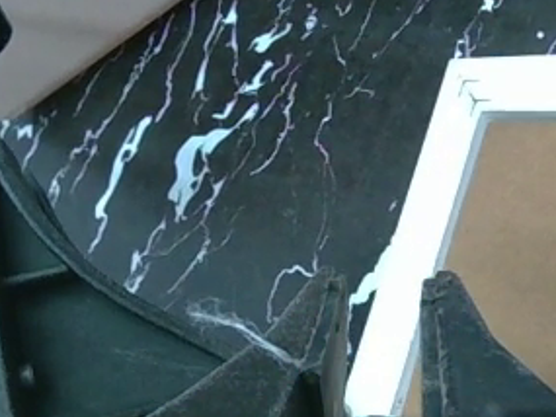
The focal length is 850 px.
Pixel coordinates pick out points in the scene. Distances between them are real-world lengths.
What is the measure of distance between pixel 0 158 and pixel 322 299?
12.2 cm

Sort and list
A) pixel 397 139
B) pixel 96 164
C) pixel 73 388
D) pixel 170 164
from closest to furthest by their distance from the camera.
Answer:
pixel 73 388, pixel 397 139, pixel 170 164, pixel 96 164

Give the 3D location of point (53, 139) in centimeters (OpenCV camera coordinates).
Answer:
(-11.5, -3.7, 46.8)

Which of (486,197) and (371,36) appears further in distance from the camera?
(371,36)

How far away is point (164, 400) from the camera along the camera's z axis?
21.8cm

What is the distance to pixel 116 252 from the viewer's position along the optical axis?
1.264ft

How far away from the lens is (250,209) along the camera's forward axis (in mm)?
331

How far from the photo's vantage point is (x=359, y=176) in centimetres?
29.5

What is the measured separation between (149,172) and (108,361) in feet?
0.590

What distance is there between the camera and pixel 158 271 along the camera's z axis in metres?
0.358

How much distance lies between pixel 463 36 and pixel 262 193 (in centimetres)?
9.8

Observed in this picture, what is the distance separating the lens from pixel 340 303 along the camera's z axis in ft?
0.418

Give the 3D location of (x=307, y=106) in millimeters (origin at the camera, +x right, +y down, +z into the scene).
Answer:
(12, -40, 331)

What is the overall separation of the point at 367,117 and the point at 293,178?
0.037 m

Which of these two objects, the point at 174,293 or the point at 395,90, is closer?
the point at 395,90

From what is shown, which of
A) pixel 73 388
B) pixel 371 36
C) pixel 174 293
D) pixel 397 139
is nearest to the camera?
pixel 73 388

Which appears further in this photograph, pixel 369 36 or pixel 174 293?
pixel 174 293

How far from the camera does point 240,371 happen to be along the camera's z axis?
0.099 meters

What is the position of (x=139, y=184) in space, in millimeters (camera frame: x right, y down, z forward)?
(-59, -11, 392)

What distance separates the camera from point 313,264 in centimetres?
29.6

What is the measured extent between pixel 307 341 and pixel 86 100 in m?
0.371

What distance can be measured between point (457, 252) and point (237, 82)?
0.557ft

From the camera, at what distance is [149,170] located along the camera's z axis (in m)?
0.391
